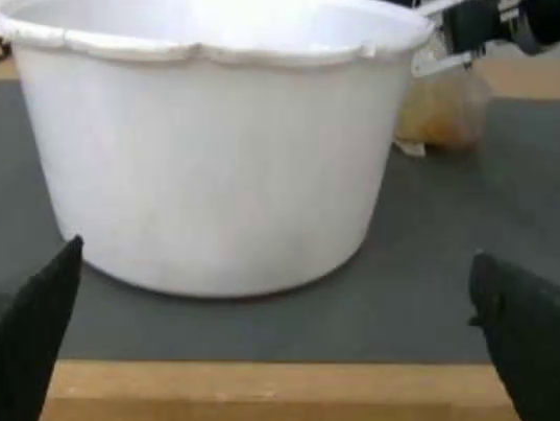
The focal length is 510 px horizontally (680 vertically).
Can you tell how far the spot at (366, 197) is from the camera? Roughly 27.3 centimeters.
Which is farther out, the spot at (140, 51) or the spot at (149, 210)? The more distant is the spot at (149, 210).
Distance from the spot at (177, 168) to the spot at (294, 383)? Around 8.5 centimeters.
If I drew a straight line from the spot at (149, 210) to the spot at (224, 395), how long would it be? Estimated: 7.3 centimeters.
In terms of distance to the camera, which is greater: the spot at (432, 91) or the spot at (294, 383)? The spot at (432, 91) is the more distant one.
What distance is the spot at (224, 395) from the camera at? About 20.1 centimeters from the camera.
